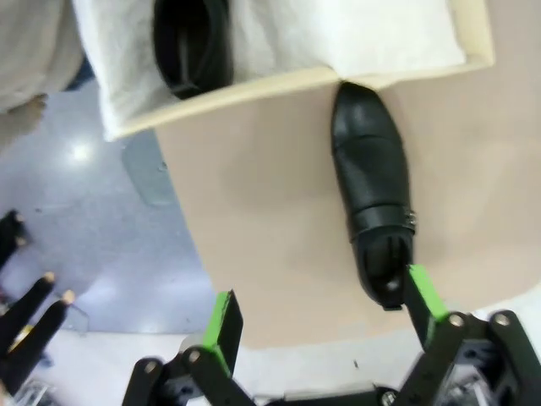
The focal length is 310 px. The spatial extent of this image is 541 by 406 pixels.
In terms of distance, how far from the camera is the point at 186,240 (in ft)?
4.977

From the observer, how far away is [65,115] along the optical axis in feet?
4.256

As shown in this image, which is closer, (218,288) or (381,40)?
(381,40)

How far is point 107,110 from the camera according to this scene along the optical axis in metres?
0.249

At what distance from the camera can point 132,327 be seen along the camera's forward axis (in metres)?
1.891

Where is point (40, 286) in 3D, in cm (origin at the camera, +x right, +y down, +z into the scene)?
(-164.3, 55.7, 169.1)

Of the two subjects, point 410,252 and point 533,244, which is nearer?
point 410,252

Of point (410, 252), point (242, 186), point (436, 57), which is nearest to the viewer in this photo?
point (436, 57)

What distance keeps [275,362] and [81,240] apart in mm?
1463

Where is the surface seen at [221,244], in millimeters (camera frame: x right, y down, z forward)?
(-73, 53, 439)

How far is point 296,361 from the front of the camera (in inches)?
72.02

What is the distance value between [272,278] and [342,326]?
0.155 meters

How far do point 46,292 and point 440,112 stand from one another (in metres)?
2.411

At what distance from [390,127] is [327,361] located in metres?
1.864

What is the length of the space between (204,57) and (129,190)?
1347mm

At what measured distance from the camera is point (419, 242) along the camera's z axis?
1.339 feet

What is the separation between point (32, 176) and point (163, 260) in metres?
1.013

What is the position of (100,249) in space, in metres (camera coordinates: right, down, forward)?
(-1.022, 0.246, 1.628)

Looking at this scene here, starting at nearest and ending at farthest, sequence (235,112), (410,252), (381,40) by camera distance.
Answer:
(381,40) < (410,252) < (235,112)

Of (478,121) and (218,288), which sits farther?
(218,288)

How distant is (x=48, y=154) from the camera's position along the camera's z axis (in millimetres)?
1405

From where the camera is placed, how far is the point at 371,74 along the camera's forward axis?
0.740 feet

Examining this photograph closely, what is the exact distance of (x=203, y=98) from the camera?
0.247 meters
